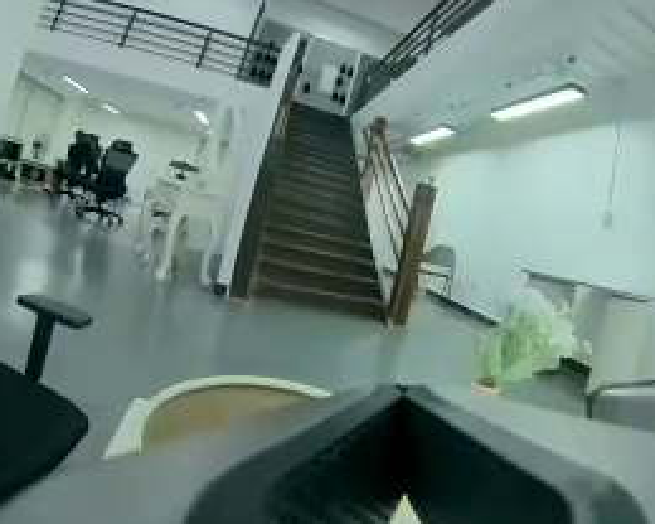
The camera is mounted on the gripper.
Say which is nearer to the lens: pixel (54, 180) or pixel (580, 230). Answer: Pixel (580, 230)
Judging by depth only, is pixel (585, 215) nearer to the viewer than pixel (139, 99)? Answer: Yes
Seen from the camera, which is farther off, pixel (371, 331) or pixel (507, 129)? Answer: Pixel (507, 129)
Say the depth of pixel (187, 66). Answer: 16.7 ft
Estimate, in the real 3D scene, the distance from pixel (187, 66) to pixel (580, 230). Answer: 18.1 ft
